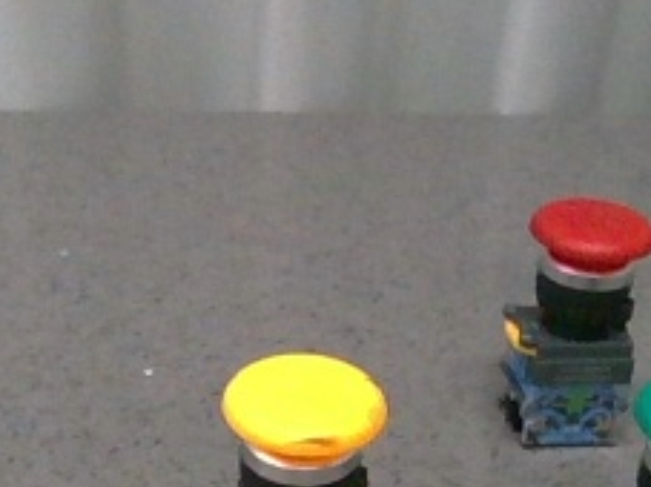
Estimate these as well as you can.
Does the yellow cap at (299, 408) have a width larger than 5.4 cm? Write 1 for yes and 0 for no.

0

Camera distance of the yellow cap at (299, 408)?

Close to 10.6 in.

